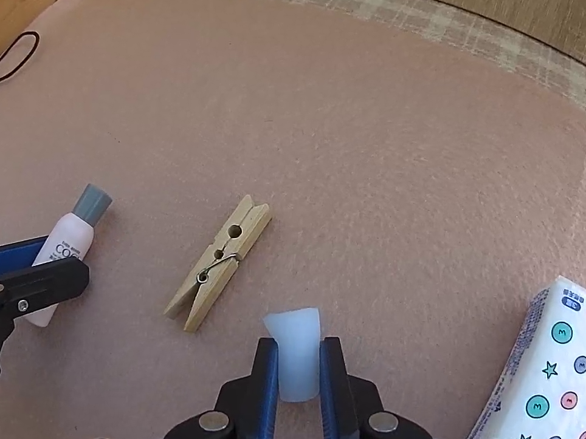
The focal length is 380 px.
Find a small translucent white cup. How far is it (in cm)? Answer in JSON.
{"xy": [296, 353], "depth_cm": 11.8}
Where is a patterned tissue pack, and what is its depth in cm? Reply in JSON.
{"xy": [569, 389], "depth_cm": 9.0}
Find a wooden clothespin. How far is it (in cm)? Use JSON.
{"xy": [218, 262], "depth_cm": 14.2}
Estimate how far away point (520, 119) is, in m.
0.159
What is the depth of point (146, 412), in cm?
13.6
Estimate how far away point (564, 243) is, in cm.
13.4
